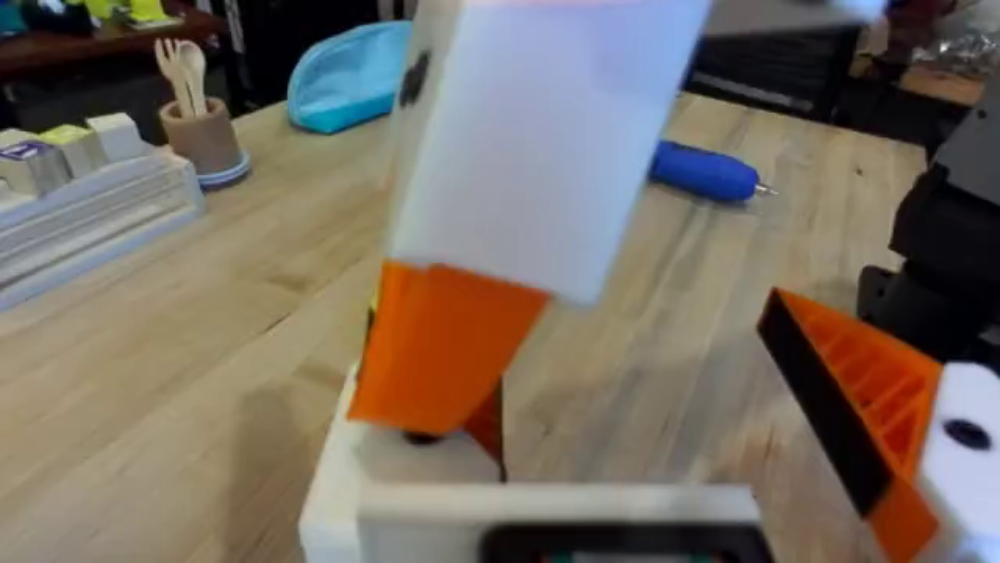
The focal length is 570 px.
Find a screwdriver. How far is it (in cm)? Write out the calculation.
Location: (707, 172)
Edge pixels: (709, 198), (720, 154)
Size in the image = sqrt((720 - 709)**2 + (198 - 154)**2) = 45 px
True size ~ 4.6 cm
Distance from the camera = focal length * true size / size in the image = 570 * 4.6 / 45 = 58.3 cm
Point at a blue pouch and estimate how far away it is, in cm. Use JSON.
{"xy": [349, 71], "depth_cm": 68.1}
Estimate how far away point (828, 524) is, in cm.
31.8
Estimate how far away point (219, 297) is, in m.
0.43
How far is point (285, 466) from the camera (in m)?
0.32
